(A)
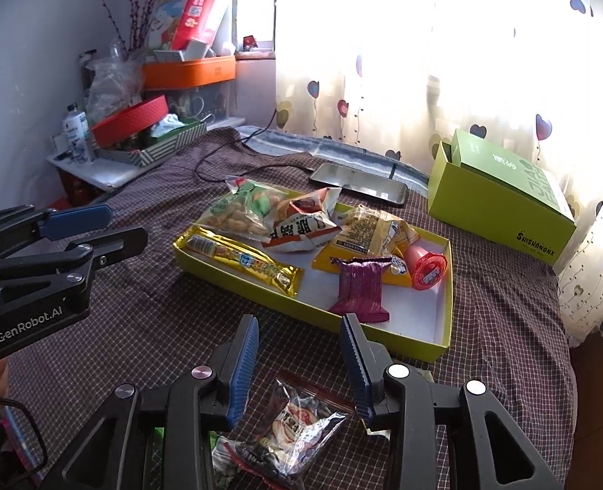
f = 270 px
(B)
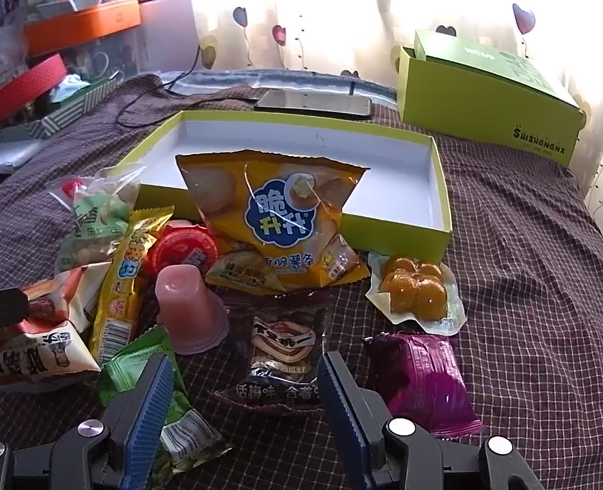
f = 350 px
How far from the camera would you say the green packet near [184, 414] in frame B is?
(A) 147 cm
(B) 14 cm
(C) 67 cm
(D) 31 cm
B
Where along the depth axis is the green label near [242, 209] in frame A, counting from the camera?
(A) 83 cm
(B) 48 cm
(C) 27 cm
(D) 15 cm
C
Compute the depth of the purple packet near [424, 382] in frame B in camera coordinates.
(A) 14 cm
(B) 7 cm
A
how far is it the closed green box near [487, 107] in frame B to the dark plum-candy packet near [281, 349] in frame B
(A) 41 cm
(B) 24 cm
A
